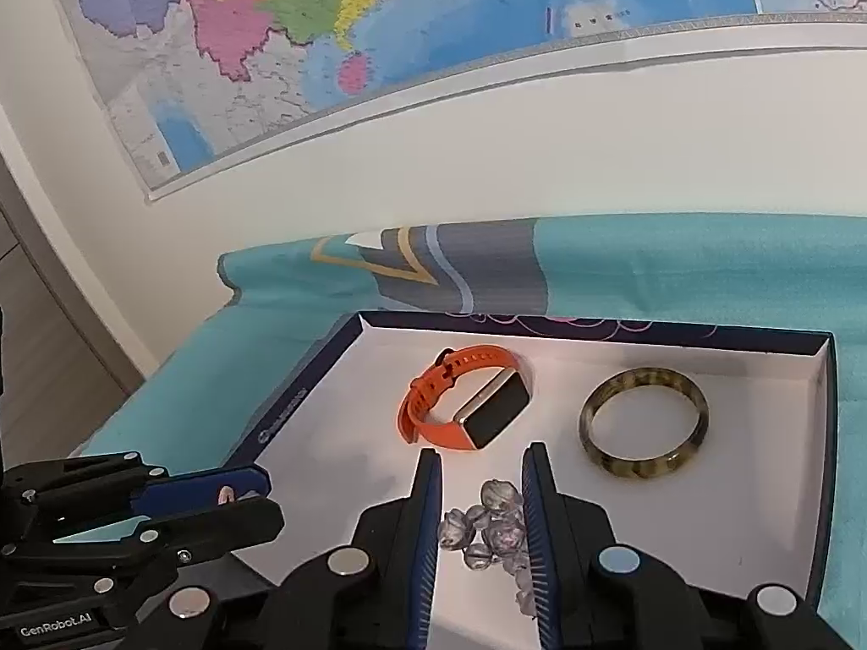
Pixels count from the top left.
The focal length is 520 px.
Query: To slide the box @ column 744, row 517 to the nearest side edge of the photo, which way should it move, left or right?
Result: right
Query: Would tapping the box @ column 744, row 517 from the left move it closer to the middle of the image?
Result: no
